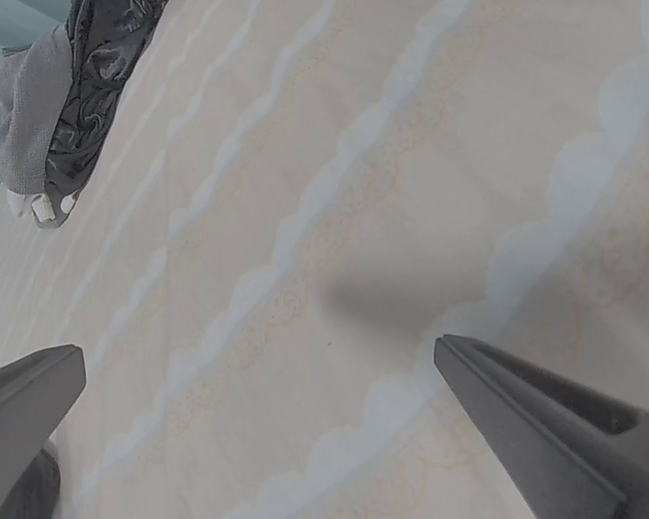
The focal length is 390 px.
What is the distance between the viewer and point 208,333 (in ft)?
0.61

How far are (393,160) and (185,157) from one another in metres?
0.16

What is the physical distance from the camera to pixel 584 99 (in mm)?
97

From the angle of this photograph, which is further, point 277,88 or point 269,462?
point 277,88

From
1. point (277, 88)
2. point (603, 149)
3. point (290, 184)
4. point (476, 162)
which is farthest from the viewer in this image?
point (277, 88)

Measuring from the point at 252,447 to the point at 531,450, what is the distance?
11.2 centimetres

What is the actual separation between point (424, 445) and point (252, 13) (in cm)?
25.6

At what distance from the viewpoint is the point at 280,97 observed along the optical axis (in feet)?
0.62

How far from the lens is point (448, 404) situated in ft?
0.37

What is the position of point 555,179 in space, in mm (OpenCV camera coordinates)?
(64, -19, 102)

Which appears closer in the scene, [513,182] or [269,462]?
[513,182]

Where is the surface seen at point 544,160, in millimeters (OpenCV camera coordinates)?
(63, -25, 104)

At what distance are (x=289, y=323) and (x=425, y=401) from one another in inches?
2.36

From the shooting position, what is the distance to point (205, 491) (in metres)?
0.16

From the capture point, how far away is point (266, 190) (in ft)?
0.59

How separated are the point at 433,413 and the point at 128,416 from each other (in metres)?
0.18

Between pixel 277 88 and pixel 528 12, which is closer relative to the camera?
pixel 528 12

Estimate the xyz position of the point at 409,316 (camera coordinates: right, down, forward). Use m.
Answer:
(0.026, 0.018, 0.125)

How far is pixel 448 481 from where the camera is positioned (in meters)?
0.11

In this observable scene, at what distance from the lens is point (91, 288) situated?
29.1 cm

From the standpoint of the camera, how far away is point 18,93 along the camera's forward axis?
305 mm

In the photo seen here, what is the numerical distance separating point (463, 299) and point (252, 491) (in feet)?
0.35

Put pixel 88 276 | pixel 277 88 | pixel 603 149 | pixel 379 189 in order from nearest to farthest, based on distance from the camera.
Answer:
pixel 603 149
pixel 379 189
pixel 277 88
pixel 88 276
